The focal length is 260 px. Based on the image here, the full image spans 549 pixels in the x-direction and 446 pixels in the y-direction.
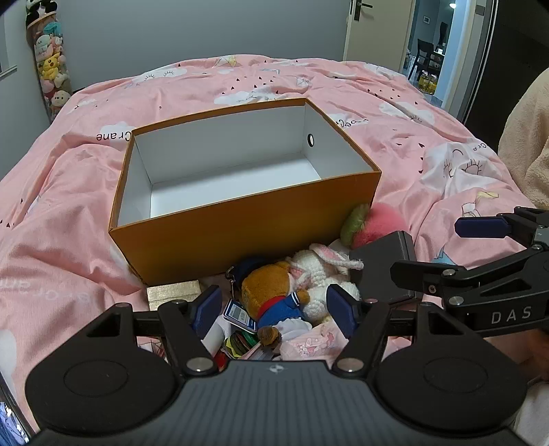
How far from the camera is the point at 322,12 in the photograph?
5.029 ft

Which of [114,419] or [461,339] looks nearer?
[114,419]

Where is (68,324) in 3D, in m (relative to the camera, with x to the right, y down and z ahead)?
(-0.189, 0.087, 0.165)

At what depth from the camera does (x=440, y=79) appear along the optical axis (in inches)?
98.39

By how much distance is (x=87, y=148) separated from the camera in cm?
40.6

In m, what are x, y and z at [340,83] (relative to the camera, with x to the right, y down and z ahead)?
(0.260, -0.587, 0.886)

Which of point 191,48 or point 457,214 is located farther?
point 191,48

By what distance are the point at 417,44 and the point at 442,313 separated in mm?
4904

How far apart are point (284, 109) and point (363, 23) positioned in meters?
2.072

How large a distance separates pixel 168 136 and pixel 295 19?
199.1 cm

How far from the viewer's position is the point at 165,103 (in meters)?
0.562

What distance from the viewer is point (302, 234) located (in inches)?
12.05

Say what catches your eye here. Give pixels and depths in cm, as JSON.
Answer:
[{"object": "pink duvet", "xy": [395, 148], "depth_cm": 44.5}, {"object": "open orange box", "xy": [247, 233], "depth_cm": 27.5}]

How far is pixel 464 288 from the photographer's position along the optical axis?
0.102 m

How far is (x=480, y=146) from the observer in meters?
0.567

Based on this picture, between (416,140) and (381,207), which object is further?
(416,140)

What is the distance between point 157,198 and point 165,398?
405 mm

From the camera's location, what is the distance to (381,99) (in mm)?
769
